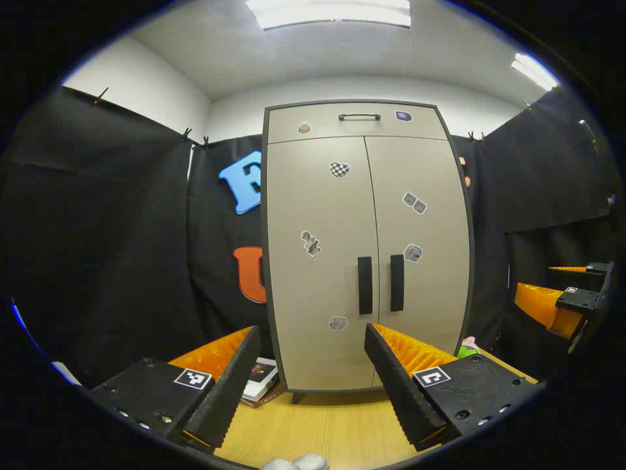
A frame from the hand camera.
Say how far the spot at pixel <382, 143> is from the spot at pixel <155, 159>.
a: 1.87 m b: 0.90 m
=> b
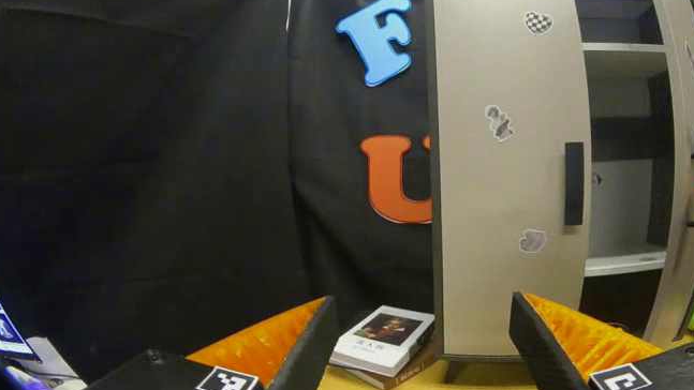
Say how far the spot at pixel <197, 309> is from the spot at pixel <219, 8>.
a: 0.48 m b: 0.30 m
=> a
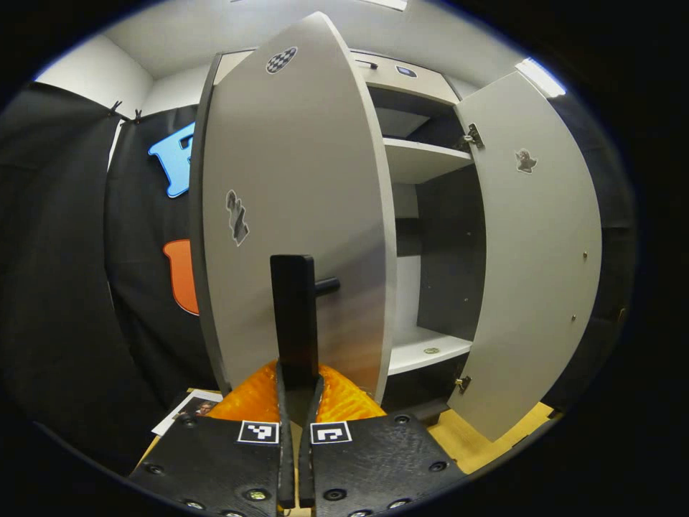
Say how far the spot at pixel <155, 372> is from the spot at pixel <115, 255>.
a: 0.43 m b: 0.28 m c: 1.00 m d: 0.65 m
=> b
